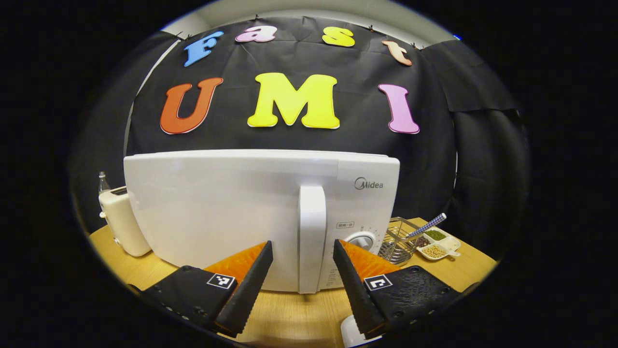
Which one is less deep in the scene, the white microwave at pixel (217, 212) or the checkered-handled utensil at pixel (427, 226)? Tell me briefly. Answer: Closer: the white microwave
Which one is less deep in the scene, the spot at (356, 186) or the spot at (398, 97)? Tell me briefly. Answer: Closer: the spot at (356, 186)
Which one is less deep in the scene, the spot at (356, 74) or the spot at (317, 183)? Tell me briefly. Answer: Closer: the spot at (317, 183)
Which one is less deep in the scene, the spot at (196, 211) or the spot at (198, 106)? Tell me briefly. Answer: Closer: the spot at (196, 211)
